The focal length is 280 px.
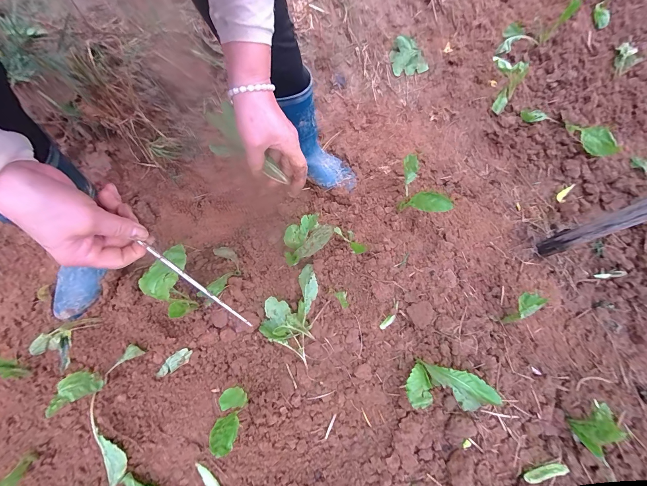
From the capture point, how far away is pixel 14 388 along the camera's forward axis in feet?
1.745

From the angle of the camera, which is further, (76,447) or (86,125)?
(86,125)

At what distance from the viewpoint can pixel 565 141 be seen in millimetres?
816

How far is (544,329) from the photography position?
69.7 cm

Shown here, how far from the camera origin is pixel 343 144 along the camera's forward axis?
828mm

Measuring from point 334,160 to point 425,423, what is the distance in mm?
596

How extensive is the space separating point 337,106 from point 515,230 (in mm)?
603

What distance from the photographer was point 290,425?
0.511 metres

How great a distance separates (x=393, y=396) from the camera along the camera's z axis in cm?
55.7

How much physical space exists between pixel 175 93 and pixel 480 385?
0.859 metres

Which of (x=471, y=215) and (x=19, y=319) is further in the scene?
(x=471, y=215)

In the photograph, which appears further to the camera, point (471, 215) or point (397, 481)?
point (471, 215)

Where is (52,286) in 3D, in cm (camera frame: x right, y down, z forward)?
(-53.8, 8.6, 56.3)

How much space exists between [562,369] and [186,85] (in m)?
1.107

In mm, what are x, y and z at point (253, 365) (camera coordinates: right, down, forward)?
(-133, 233, 539)

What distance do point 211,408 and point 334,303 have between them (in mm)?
297

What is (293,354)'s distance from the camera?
54.2 centimetres

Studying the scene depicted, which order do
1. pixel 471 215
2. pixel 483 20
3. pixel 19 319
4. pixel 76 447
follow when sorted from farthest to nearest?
pixel 483 20 → pixel 471 215 → pixel 19 319 → pixel 76 447

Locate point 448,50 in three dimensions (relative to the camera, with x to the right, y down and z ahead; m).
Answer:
(0.403, -0.620, 0.917)

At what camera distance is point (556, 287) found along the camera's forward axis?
754 mm

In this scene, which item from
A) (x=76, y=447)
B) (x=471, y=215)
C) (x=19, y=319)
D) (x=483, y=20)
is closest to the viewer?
(x=76, y=447)

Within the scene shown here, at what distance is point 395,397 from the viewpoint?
55.5 centimetres

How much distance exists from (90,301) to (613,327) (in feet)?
4.070
